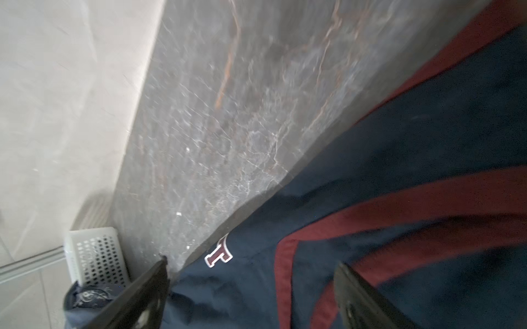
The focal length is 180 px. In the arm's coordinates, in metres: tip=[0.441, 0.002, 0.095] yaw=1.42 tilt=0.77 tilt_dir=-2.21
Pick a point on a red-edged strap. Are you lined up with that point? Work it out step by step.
Red-edged strap: at (451, 239)
Where the gripper would land, going straight down: (299, 228)
Gap right in the picture ≈ 0.078 m
Gap up in the picture ≈ 0.014 m (measured in the arm's xy plane; from this camera angle, the point appears below the landing spot)
Picture right, in the arm's axes = (cos(yaw), sin(yaw)) = (cos(1.42), sin(1.42)) = (0.150, 0.989)
Picture up, in the arm's axes = (-sin(yaw), cos(yaw)) = (-0.989, 0.150)
Move = gap right * picture right + gap up * picture up = 0.078 * (0.150, 0.989) + 0.014 * (-0.989, 0.150) = (-0.002, 0.079) m
Goal = tip + move = (0.441, 0.002) + (-0.002, 0.079) = (0.439, 0.081) m
Distance to move = sqrt((-0.002)^2 + 0.079^2) = 0.079 m
Lined up (within 0.02 m)? 0.079 >= 0.02, so no
